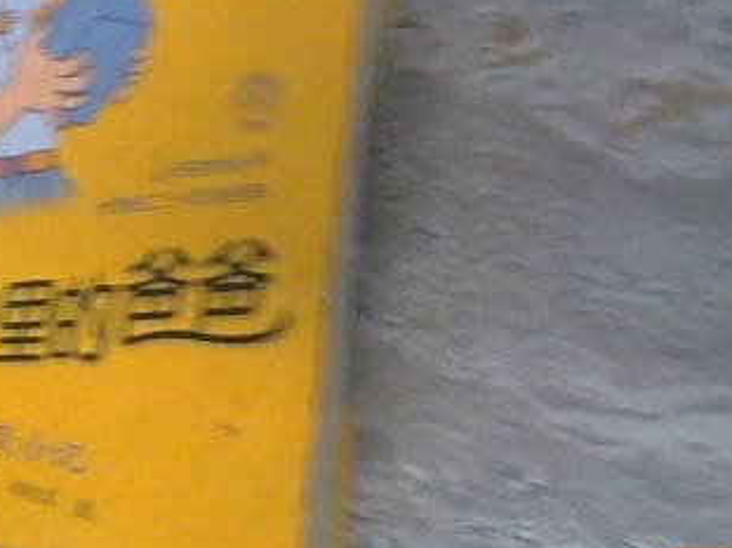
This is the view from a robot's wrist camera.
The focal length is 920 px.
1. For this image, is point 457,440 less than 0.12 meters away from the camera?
no
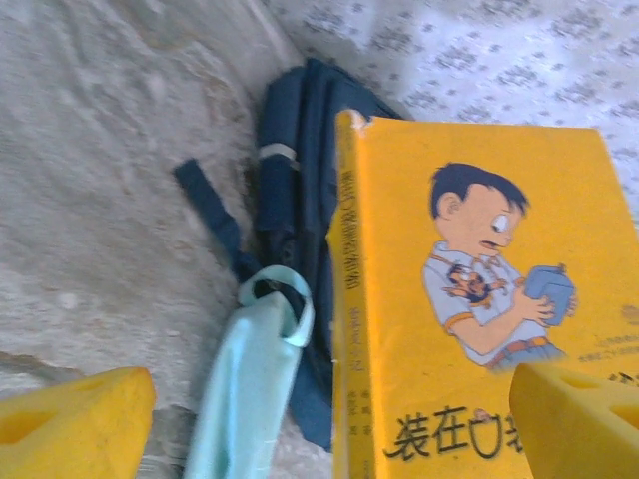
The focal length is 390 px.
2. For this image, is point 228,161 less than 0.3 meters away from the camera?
no
